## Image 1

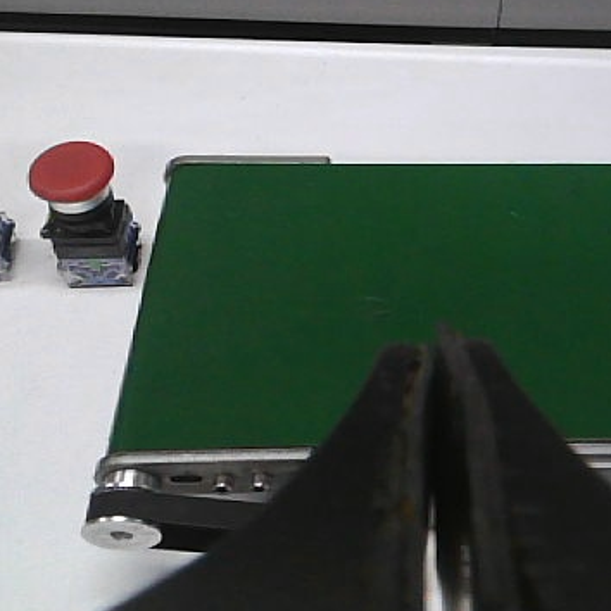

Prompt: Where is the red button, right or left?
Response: left

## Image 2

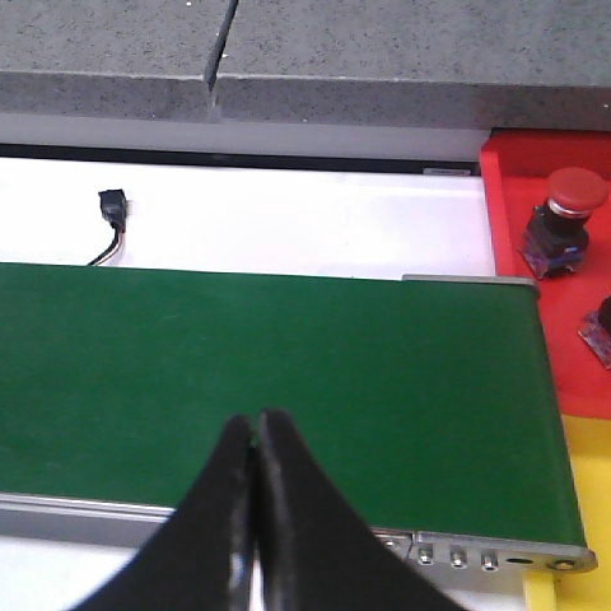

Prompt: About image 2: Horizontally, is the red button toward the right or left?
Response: right

